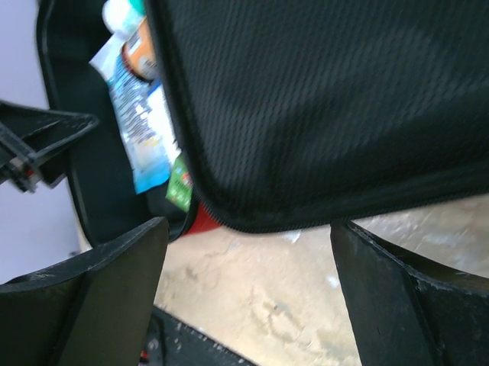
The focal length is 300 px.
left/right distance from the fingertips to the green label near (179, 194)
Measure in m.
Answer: Maybe 0.058 metres left.
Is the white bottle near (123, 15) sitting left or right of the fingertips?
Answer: The answer is left.
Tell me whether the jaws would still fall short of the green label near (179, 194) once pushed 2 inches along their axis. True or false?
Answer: True
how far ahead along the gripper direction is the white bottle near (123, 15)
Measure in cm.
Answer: 20.4 centimetres ahead.
